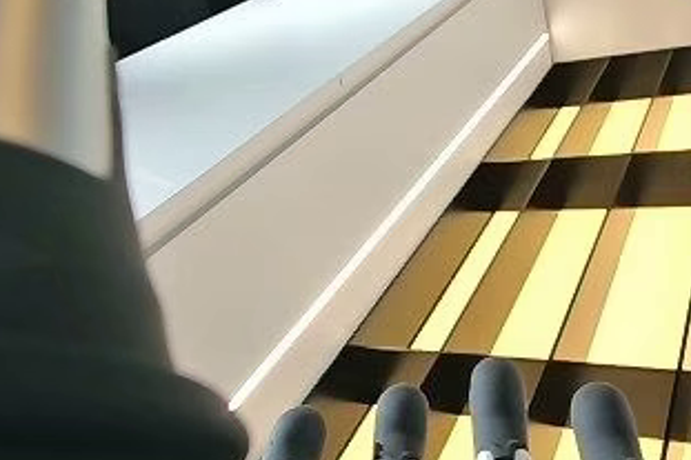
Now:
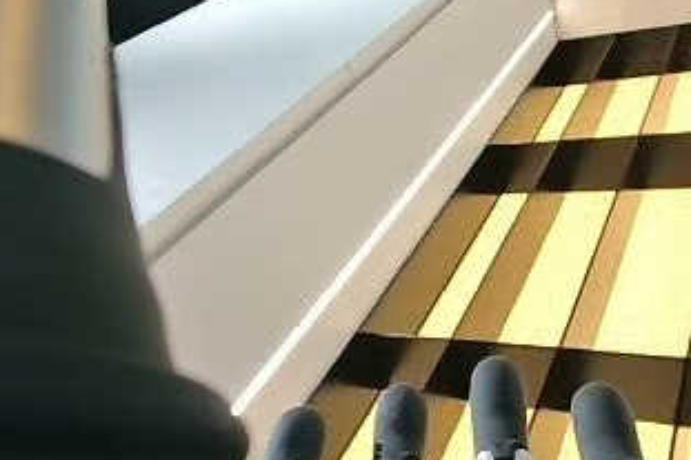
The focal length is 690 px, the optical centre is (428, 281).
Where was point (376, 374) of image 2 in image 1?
[366, 386]
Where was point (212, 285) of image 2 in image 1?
[199, 290]
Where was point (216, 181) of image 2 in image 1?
[206, 185]
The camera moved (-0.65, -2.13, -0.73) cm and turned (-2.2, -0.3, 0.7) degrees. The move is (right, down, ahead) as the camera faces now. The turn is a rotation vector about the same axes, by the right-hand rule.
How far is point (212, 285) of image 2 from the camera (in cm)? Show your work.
In image 1: (199, 290)
Lens distortion: small
With the camera's turn undone = (199, 290) rotated by (2.2, 0.3, -0.7) degrees = (203, 266)
Parallax in y = 266 - 285 = -19 px
Pixels from centre = 266 - 281 = -15 px
Depth = (focal length × move down - pixels from centre × move ahead) / parallax = (690 × (-2.13) - (-15) × (-0.73)) / (-19) = (-1469.7 - 10.95) / (-19) = -1480.65 / (-19) = 77.9 cm
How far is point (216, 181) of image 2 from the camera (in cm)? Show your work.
In image 1: (206, 185)
Lens distortion: small
With the camera's turn undone = (206, 185) rotated by (2.2, 0.3, -0.7) degrees = (207, 161)
Parallax in y = 161 - 181 = -20 px
Pixels from centre = 161 - 281 = -120 px
Depth = (focal length × move down - pixels from centre × move ahead) / parallax = (690 × (-2.13) - (-120) × (-0.73)) / (-20) = (-1469.7 - 87.6) / (-20) = -1557.3 / (-20) = 77.9 cm
